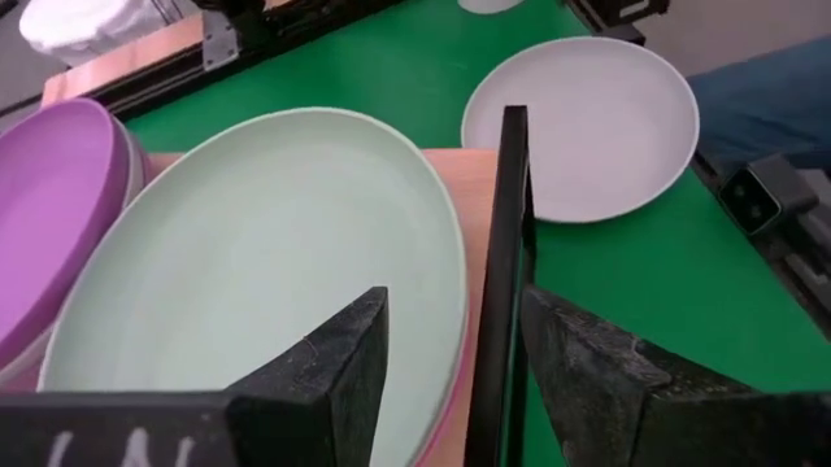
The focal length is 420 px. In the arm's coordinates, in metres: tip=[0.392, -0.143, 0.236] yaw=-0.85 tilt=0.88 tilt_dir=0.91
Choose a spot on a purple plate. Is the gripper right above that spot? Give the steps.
Purple plate: pixel (65, 160)
Spot straight below the gripper: (480, 360)
Offset right in the picture ≈ -0.274 m
Offset up in the picture ≈ 0.149 m
Picture right, in the arm's axes = (cos(yaw), sin(yaw)) = (cos(-0.85), sin(-0.85)) = (0.660, -0.751)
Picture up, in the arm's axes = (-sin(yaw), cos(yaw)) = (0.751, 0.660)
Move = offset right × picture right + offset up × picture up = -0.274 × (0.660, -0.751) + 0.149 × (0.751, 0.660) = (-0.069, 0.304) m
Target = tip + move = (0.392, -0.143) + (-0.069, 0.304) = (0.323, 0.161) m
Distance to move = √((-0.069)² + 0.304²) = 0.312 m
Lined up (within 0.02 m)? 0.312 ≥ 0.02, so no
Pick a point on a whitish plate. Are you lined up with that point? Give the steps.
Whitish plate: pixel (607, 97)
Spot straight below the gripper: (480, 360)
Offset right in the picture ≈ 0.122 m
Offset up in the picture ≈ 0.269 m
Picture right, in the arm's axes = (cos(yaw), sin(yaw)) = (cos(-0.85), sin(-0.85)) = (0.660, -0.751)
Picture up, in the arm's axes = (-sin(yaw), cos(yaw)) = (0.751, 0.660)
Move = offset right × picture right + offset up × picture up = 0.122 × (0.660, -0.751) + 0.269 × (0.751, 0.660) = (0.283, 0.086) m
Target = tip + move = (0.392, -0.143) + (0.283, 0.086) = (0.675, -0.057) m
Distance to move = √(0.283² + 0.086²) = 0.296 m
Lined up (within 0.02 m)? 0.296 ≥ 0.02, so no
